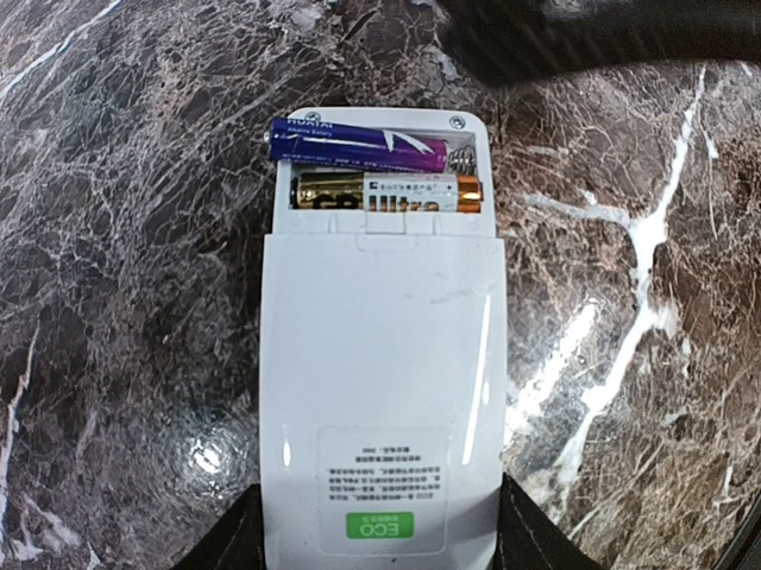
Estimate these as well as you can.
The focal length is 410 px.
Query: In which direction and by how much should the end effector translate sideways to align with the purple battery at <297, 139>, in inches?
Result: left: 0.7 in
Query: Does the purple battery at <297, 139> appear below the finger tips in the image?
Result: no
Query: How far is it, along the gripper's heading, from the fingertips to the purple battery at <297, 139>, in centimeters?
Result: 3.0 cm
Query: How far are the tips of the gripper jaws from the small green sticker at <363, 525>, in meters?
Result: 0.015 m
